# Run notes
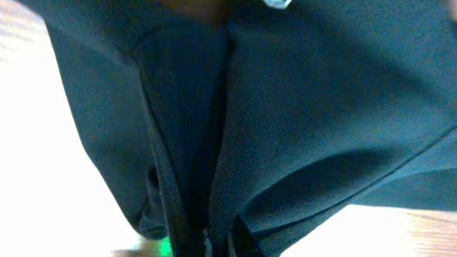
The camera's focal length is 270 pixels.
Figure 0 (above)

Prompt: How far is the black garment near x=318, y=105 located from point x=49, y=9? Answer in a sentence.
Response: They're about 16.1 cm apart.

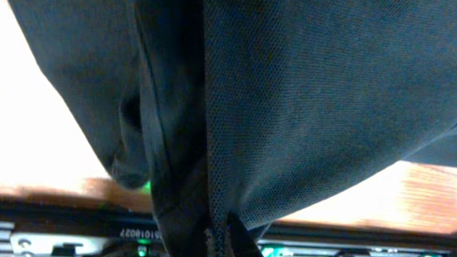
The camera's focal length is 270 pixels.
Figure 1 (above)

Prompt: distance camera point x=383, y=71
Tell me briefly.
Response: Approximately 16.0 cm.

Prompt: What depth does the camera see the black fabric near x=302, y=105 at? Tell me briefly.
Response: About 14.0 cm.

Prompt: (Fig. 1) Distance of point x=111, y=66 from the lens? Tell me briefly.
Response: About 13.6 cm.

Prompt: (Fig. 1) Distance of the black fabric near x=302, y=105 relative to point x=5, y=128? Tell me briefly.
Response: roughly 18.4 cm

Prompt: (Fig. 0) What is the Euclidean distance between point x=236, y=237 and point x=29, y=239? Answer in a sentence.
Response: That's roughly 23.8 cm.

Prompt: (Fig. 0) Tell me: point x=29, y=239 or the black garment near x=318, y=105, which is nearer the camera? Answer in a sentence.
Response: That's the black garment near x=318, y=105.

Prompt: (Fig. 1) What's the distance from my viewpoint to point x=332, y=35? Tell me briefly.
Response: Around 13.6 cm.

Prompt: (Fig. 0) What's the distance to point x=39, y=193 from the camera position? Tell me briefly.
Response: About 20.5 cm.

